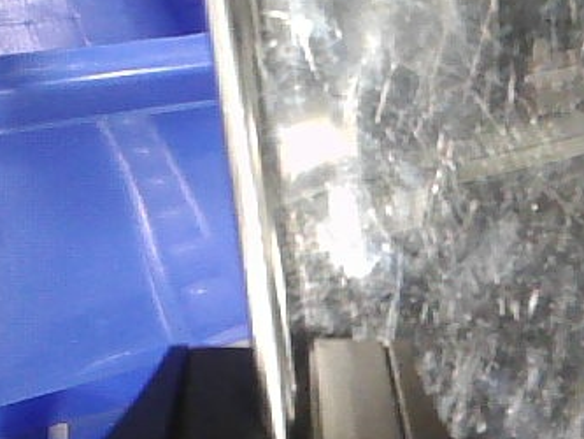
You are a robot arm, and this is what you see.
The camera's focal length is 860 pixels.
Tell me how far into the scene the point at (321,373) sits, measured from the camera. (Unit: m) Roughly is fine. 0.10 metres
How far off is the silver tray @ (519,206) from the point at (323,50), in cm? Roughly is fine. 5 centimetres
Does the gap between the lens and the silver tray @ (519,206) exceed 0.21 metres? Nope
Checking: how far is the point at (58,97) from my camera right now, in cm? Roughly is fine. 25 centimetres
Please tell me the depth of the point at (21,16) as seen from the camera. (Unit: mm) 480 millimetres
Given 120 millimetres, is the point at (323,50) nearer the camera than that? Nope
